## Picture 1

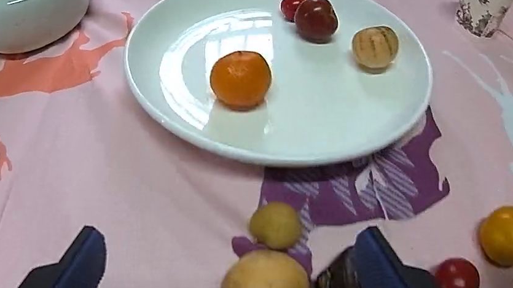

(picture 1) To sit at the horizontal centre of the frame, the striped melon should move left.
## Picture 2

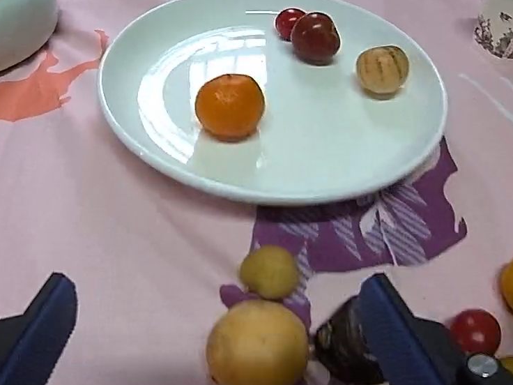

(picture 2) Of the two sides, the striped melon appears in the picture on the right.
